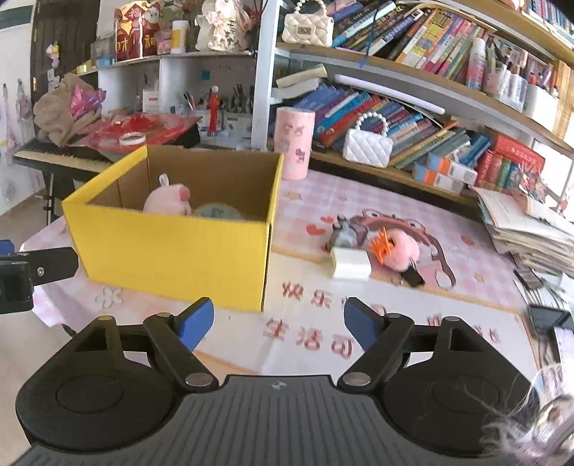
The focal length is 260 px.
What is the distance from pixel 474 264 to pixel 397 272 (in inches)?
8.05

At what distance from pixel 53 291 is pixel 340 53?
762 mm

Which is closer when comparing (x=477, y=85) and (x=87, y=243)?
(x=87, y=243)

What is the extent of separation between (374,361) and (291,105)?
30.71 inches

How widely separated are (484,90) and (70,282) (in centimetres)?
95.2

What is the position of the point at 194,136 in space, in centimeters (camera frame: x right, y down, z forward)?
(-26.1, -32.3, 78.6)

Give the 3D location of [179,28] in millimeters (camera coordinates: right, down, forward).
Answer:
(-324, -702, 646)

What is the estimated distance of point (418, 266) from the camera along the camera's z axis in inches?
15.76

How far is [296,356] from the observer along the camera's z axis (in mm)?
256

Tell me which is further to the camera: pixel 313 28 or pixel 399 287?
pixel 313 28

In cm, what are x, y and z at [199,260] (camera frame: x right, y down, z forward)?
(-7.6, 2.2, 25.6)

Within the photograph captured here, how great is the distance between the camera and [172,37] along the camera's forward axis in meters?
0.669

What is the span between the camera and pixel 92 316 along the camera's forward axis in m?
0.254

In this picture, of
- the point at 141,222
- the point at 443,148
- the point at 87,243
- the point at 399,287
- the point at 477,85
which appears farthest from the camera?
the point at 443,148

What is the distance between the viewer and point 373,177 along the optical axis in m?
0.674

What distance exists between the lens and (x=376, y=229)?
1.587 feet

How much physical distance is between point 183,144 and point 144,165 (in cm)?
36.6

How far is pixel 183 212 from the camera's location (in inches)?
13.93

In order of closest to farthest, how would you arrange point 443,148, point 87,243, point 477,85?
1. point 87,243
2. point 477,85
3. point 443,148

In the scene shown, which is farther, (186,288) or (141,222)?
(186,288)

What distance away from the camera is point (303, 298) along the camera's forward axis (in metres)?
0.325

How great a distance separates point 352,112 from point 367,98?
0.194 feet

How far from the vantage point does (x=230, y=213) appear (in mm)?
361
